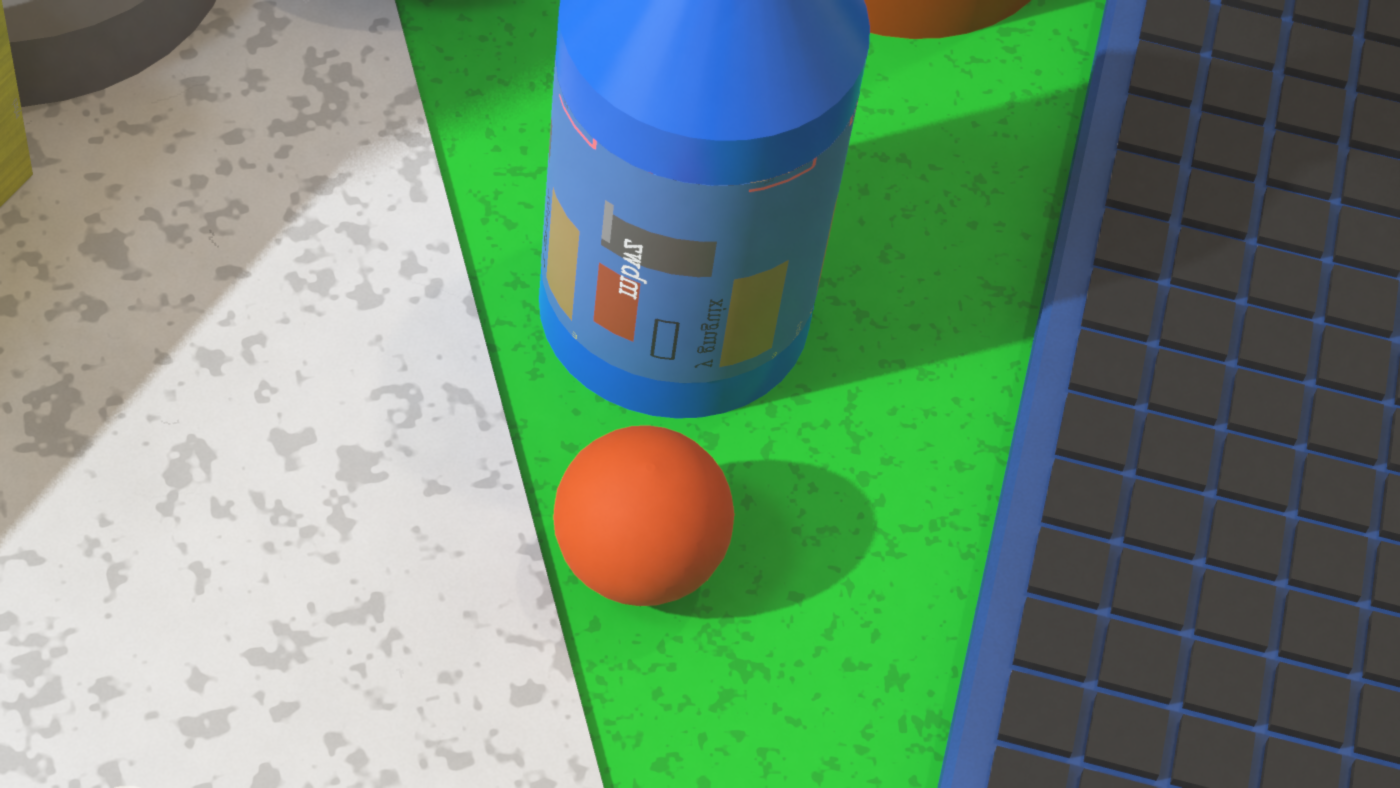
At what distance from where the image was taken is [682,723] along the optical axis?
59.8 centimetres

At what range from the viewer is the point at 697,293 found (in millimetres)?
601

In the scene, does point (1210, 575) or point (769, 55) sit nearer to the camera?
point (769, 55)

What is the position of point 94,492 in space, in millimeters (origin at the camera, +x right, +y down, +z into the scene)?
(-136, 22, 614)

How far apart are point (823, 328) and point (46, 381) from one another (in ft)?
0.603

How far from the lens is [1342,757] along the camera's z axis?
592 millimetres

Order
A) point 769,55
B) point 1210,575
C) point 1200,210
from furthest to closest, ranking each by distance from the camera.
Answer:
point 1200,210 → point 1210,575 → point 769,55

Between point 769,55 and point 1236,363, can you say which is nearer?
point 769,55

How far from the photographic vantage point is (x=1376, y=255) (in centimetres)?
66.7

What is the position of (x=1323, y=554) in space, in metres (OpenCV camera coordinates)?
(0.141, 0.036, 0.617)

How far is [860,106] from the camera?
27.60 inches

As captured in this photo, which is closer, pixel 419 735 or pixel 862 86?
pixel 419 735

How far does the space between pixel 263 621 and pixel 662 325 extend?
0.110 meters

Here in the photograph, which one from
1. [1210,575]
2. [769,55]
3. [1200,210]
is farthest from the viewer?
[1200,210]

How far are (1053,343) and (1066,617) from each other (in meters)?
0.076

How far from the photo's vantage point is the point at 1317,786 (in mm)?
584

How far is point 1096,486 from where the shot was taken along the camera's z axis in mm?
622

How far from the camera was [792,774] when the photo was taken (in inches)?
23.35

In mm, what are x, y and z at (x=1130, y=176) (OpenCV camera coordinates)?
(106, -54, 674)

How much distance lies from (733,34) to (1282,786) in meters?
0.198

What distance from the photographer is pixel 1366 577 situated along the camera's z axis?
2.028 ft

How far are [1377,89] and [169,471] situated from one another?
1.045 ft

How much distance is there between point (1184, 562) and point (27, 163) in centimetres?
28.9
